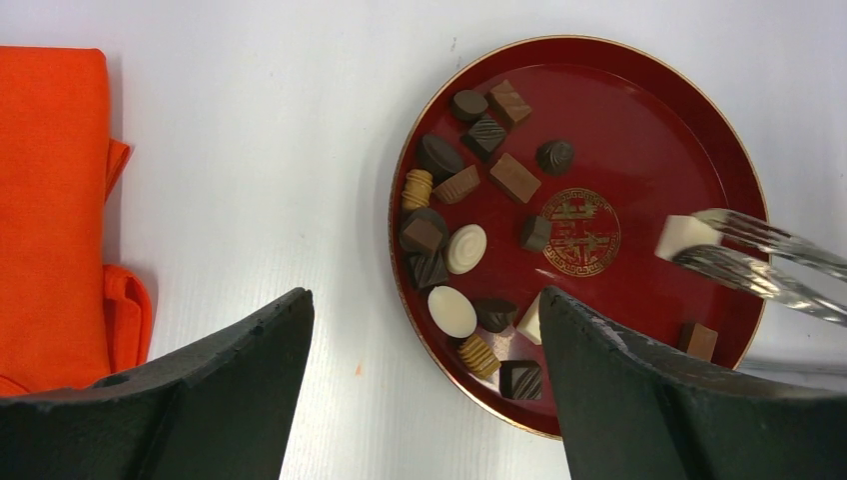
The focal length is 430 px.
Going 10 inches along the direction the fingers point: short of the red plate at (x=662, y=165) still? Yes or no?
No
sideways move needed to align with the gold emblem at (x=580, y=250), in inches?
4.7 inches right
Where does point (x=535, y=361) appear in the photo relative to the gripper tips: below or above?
Below
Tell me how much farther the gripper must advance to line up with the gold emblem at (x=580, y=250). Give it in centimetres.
12.6 centimetres
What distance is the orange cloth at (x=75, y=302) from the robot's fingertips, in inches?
9.6 inches
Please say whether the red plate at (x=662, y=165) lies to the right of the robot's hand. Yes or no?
Yes
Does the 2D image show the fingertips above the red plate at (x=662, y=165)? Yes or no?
No
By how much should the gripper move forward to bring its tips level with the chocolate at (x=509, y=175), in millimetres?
158 millimetres
